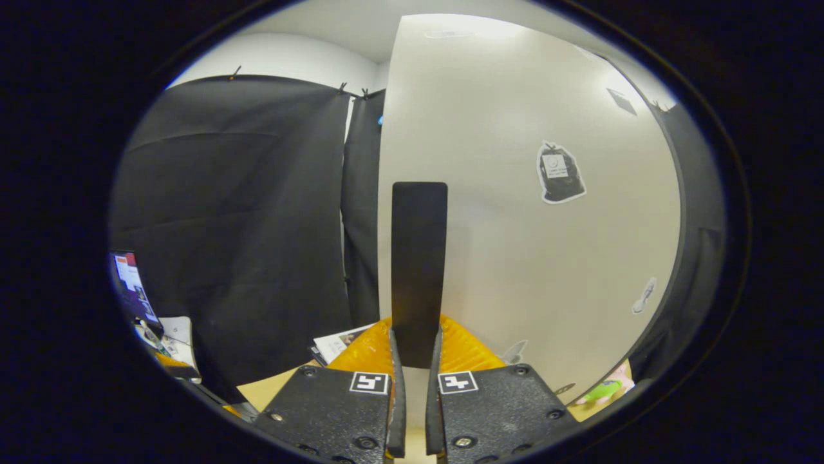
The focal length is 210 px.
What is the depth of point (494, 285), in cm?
13.9
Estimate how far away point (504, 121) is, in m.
0.13
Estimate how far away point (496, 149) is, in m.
0.13
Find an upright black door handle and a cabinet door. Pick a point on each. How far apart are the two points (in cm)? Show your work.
Upright black door handle: at (418, 258), depth ≈ 11.5 cm
Cabinet door: at (515, 194), depth ≈ 13.2 cm
Difference across the image ≈ 8.5 cm
Depth difference = 13.2 - 11.5 = 1.7 cm
Straight-line distance = √(difference across the image² + depth difference²) = √(8.5² + 1.7²) = 8.7 cm
